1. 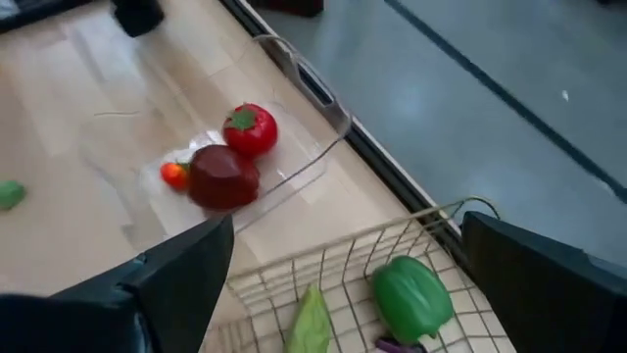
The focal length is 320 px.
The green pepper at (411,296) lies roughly 25 cm from the fingertips.
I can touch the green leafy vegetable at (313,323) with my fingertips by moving 1 cm to the left, 19 cm down and 15 cm forward.
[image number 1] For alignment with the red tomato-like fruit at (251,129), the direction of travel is left.
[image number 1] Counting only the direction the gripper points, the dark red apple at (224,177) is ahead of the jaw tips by 23 cm.
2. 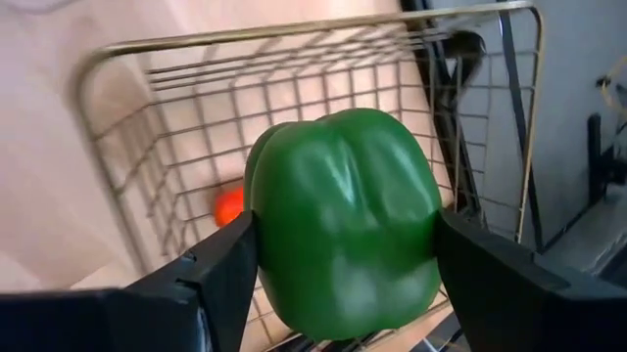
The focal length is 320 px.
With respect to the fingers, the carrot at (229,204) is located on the left.
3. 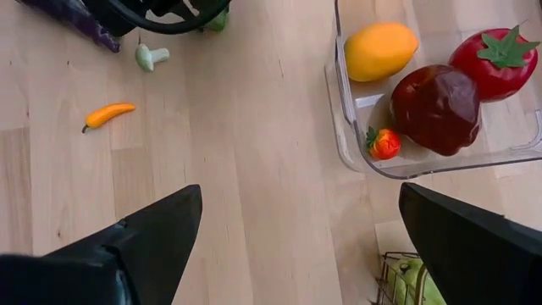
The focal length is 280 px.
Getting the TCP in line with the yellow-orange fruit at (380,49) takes 10 cm to the right and 5 cm up.
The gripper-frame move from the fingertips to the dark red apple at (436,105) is 13 cm to the right, 1 cm up and 14 cm forward.
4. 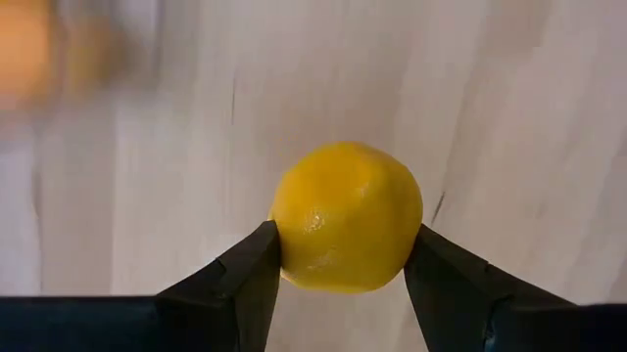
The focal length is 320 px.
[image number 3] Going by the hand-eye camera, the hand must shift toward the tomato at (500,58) up.
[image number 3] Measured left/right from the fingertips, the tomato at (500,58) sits 20 cm to the right.
